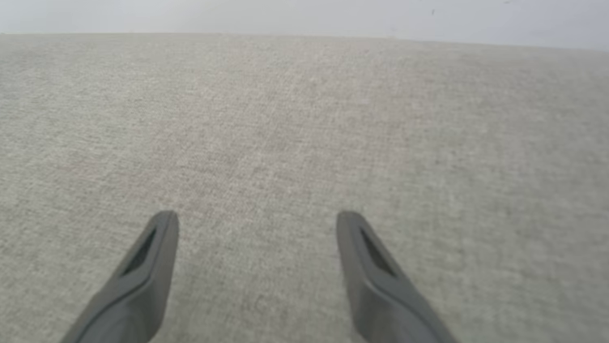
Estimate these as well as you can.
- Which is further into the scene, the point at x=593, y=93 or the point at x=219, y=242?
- the point at x=593, y=93
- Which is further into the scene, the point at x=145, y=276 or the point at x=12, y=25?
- the point at x=12, y=25
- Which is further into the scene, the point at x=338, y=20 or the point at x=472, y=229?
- the point at x=338, y=20
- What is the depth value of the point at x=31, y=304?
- 9.5 cm
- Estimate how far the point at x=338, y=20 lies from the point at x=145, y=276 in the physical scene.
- 45.9 cm
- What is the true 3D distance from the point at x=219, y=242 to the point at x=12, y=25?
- 74.2 cm
